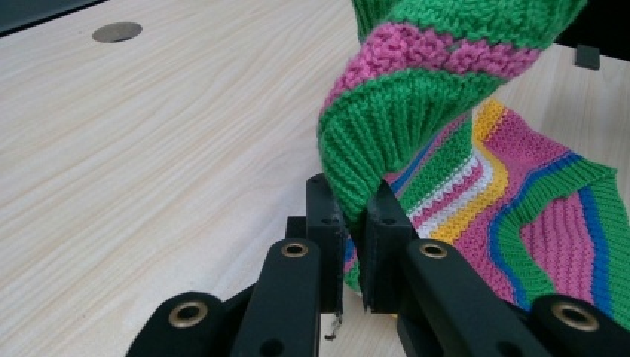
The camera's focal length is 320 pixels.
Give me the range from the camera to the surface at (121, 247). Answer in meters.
Approx. 0.177 meters
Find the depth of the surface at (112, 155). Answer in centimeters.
Approx. 22.3 centimeters
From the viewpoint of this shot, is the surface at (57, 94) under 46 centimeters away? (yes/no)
Yes
